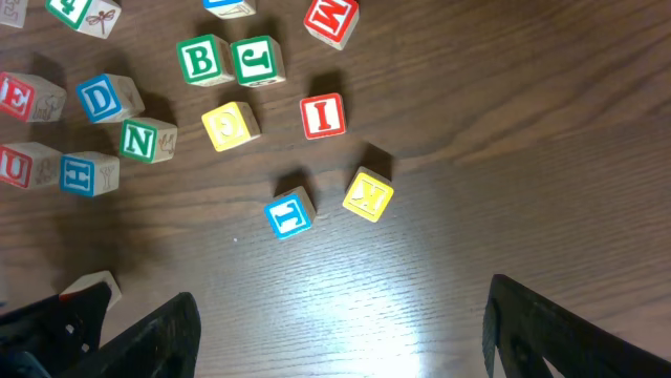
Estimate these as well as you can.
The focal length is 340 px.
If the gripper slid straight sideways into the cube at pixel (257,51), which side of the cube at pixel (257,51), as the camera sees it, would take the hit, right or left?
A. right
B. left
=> A
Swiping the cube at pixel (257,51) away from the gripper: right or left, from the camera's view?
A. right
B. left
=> B
